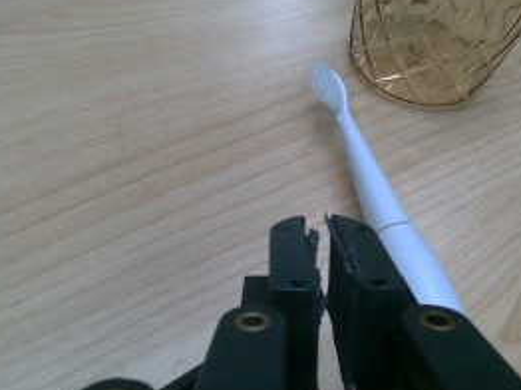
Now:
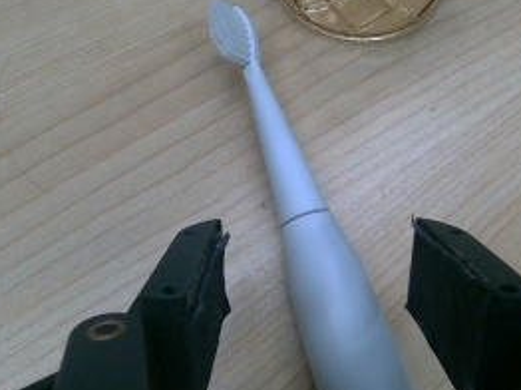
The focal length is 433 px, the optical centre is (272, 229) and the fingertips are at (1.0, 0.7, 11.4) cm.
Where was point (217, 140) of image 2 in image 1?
[307, 170]
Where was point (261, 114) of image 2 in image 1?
[353, 148]
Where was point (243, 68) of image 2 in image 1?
[336, 114]
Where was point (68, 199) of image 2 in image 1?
[178, 203]
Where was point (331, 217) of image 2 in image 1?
[415, 229]
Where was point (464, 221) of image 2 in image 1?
[515, 252]
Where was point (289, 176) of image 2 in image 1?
[379, 194]
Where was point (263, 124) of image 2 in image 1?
[354, 156]
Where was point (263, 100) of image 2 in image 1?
[355, 138]
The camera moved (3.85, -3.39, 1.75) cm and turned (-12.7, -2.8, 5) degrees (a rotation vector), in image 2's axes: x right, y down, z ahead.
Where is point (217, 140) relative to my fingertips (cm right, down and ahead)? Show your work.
In image 1: (307, 170)
Lens distortion: small
Without the rotation = (307, 170) rotated by (12.7, 2.8, -5) degrees = (321, 63)
Parallax in x = 321 − 217 = 104 px
Pixels from centre = 321 − 272 = 49 px
Depth = (focal length × move right − pixels from centre × move ahead) / parallax = (433 × 3.85 − 49 × 1.75) / 104 = (1667.05 − 85.75) / 104 = 1581.3 / 104 = 15.2 cm
Right of the camera = (x − centre x) × depth / focal length = (217 − 272) × 15.2 / 433 = -1.9 cm
Down from the camera = (y − centre y) × depth / focal length = (140 − 229) × 15.2 / 433 = -3.1 cm
From the fingertips = (right, down, depth) − fingertips = (-1.9, -3.1, 15.2) − (1.0, 0.7, 11.4) = (-2.9, -3.8, 3.8) cm
Would closing now pinch that exact spot? no
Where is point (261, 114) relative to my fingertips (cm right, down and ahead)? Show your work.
In image 1: (353, 148)
Lens distortion: small
Without the rotation = (353, 148) rotated by (12.7, 2.8, -5) degrees = (369, 33)
Parallax in x = 369 − 261 = 108 px
Pixels from centre = 369 − 272 = 97 px
Depth = (focal length × move right − pixels from centre × move ahead) / parallax = (433 × 3.85 − 97 × 1.75) / 108 = (1667.05 − 169.75) / 108 = 1497.3 / 108 = 13.9 cm
Right of the camera = (x − centre x) × depth / focal length = (261 − 272) × 13.9 / 433 = -0.4 cm
Down from the camera = (y − centre y) × depth / focal length = (114 − 229) × 13.9 / 433 = -3.7 cm
From the fingertips = (right, down, depth) − fingertips = (-0.4, -3.7, 13.9) − (1.0, 0.7, 11.4) = (-1.4, -4.4, 2.5) cm
Would closing now pinch that exact spot? no
